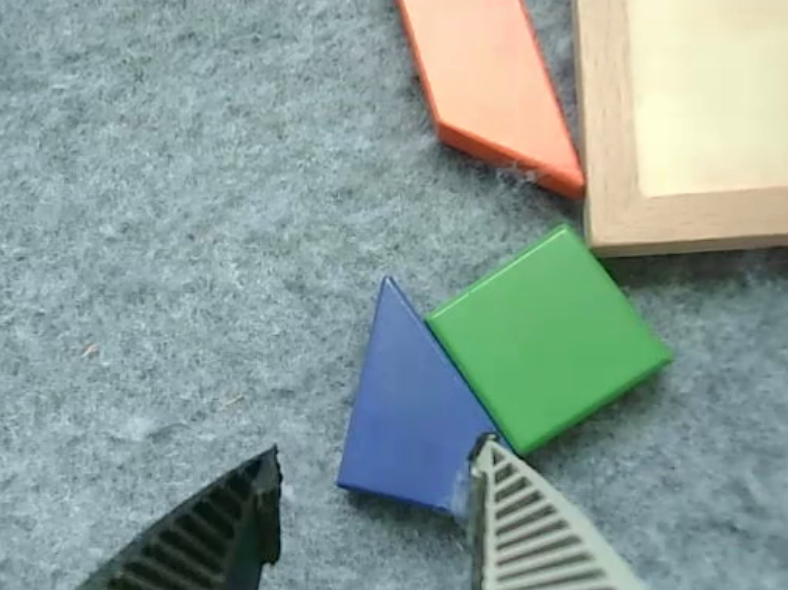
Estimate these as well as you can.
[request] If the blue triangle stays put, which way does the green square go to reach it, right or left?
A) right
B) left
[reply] B)
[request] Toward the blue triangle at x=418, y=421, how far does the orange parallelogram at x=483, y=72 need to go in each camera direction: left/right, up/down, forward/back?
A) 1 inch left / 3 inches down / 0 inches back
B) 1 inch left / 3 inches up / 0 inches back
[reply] A)
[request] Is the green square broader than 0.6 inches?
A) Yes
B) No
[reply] A)
